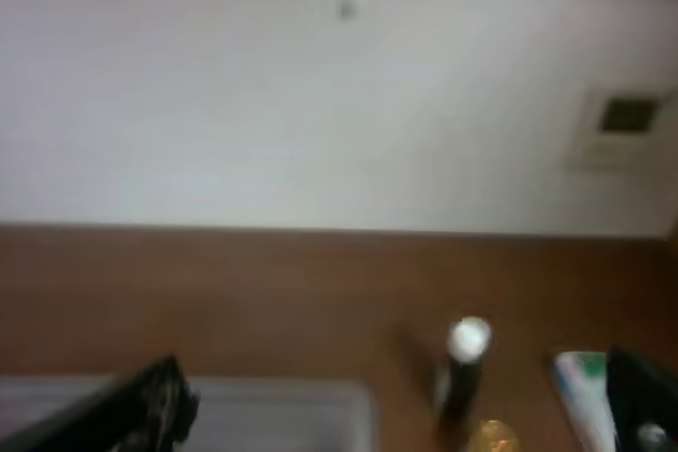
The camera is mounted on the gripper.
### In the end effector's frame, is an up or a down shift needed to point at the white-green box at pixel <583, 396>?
down

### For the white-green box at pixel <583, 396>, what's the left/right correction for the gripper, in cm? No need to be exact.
21 cm right

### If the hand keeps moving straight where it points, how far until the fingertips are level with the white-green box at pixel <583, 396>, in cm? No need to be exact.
24 cm

